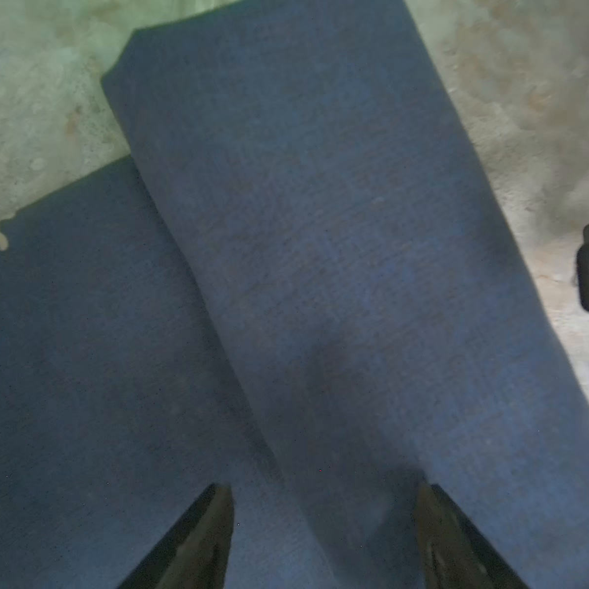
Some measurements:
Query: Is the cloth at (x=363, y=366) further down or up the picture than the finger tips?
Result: up
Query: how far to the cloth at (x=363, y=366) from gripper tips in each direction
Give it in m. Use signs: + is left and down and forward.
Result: [-0.010, -0.028, 0.017]
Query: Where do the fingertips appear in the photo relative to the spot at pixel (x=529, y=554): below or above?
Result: above
